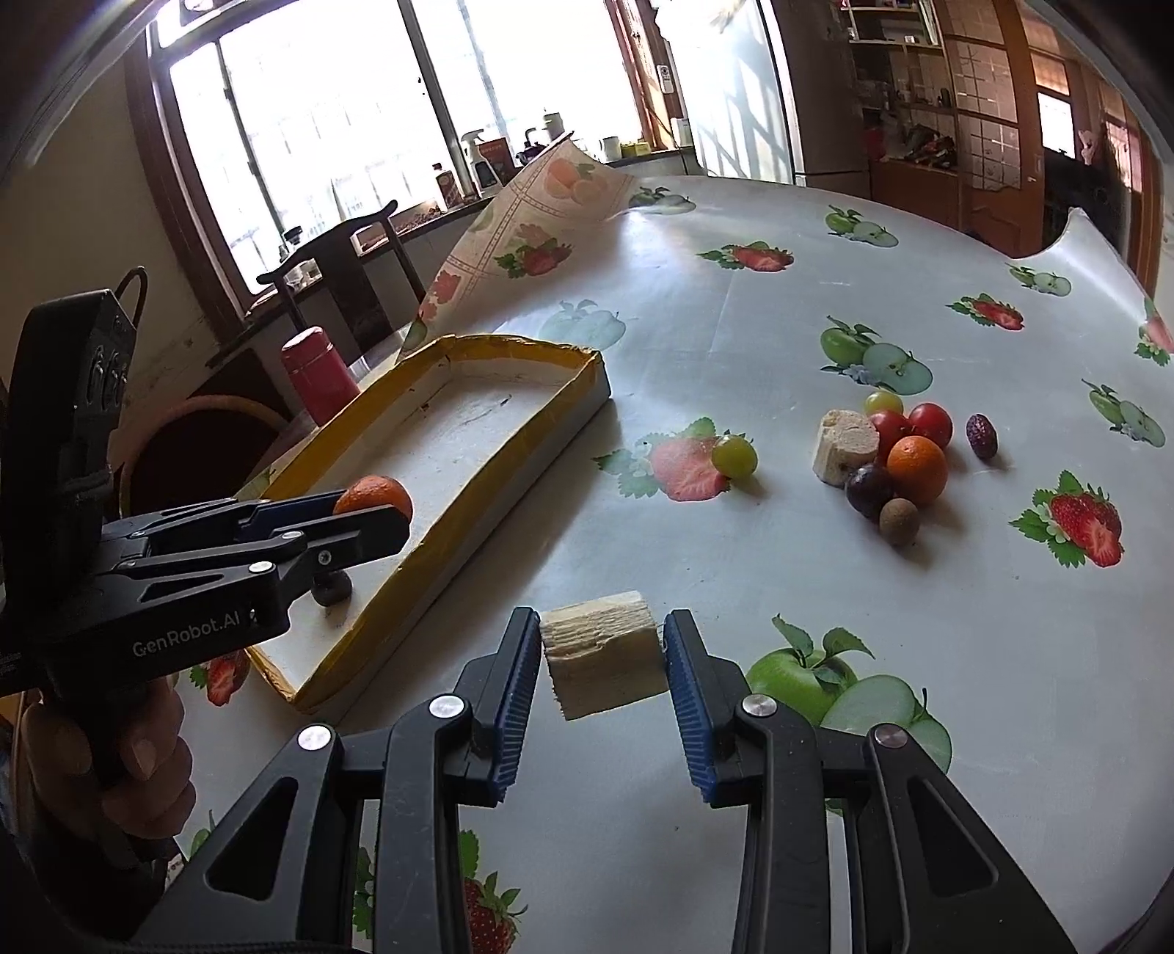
Operator: Scanning the photo bottom row first and moving up, which gets encountered later, the pale fruit chunk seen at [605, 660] or the tangerine seen at [919, 468]?
Robot: the tangerine
Operator: If the camera were centred on the tangerine seen at [919, 468] and should pan to centre the pale fruit chunk, which pan direction would be an error, right or left?
Robot: right
Operator: Would the tangerine seen at [919, 468] lead if the pale fruit chunk and the tangerine seen at [919, 468] got reeled in toward the camera together?
Robot: no
Operator: Turning the picture a quarter turn counterclockwise, is the pale fruit chunk then below or above the tangerine seen at [919, 468]?
Robot: below
Operator: Sorting items by how far they are from the camera, farthest first, does the pale fruit chunk come after the tangerine seen at [919, 468]?
Robot: yes
